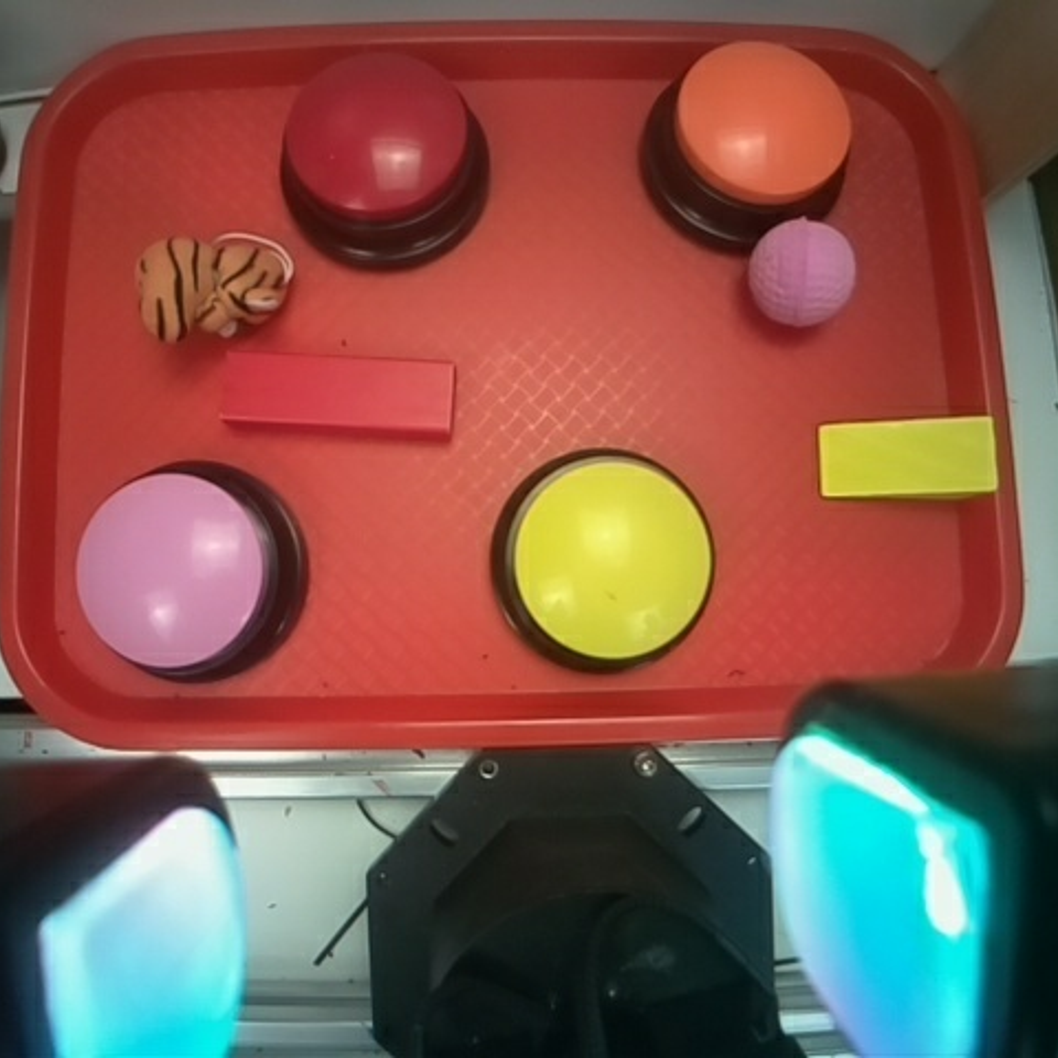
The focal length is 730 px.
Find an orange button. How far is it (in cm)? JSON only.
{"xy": [759, 131], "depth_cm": 27.9}
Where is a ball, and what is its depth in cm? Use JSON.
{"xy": [801, 274], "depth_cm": 27.8}
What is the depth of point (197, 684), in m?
0.302
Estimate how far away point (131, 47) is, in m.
0.311
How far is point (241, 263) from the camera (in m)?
0.288
